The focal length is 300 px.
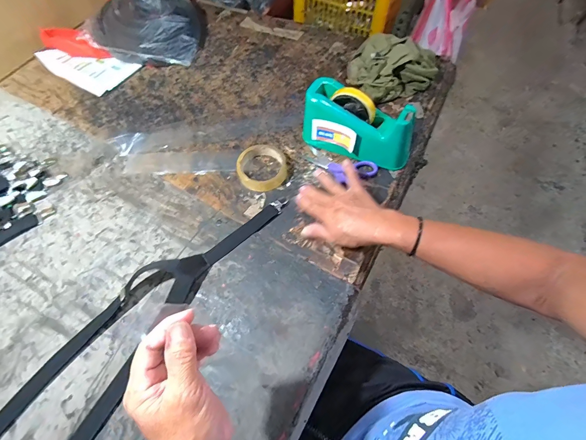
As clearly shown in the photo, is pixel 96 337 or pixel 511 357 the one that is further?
pixel 511 357

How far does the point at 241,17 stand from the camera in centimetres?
81.2

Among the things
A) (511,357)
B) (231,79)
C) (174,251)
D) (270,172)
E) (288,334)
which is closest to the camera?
(288,334)

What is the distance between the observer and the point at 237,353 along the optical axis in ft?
1.415

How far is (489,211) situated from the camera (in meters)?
1.361

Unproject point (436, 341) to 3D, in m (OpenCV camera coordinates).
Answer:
(0.536, 0.450, 1.128)

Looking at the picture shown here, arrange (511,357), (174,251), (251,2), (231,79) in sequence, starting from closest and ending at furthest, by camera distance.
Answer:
(174,251), (231,79), (251,2), (511,357)

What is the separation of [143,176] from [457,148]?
56.38 inches

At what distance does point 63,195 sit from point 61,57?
1.349 feet

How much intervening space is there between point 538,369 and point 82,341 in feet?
4.469

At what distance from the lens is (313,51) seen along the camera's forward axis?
0.739m

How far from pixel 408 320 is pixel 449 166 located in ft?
2.499

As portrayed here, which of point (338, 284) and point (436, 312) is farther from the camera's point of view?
point (436, 312)

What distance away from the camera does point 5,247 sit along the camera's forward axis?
527 mm

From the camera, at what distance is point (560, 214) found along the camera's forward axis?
1.393 meters

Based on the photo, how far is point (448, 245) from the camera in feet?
1.305

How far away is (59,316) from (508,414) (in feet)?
1.886

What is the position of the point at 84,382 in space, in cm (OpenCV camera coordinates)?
(-29.0, 22.7, 42.3)

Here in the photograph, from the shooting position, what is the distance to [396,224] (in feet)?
1.387

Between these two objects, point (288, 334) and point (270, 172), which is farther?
point (270, 172)

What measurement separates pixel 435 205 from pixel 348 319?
3.997 feet

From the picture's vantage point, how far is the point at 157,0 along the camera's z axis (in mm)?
781

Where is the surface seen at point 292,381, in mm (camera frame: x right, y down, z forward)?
(0, 220, 413)
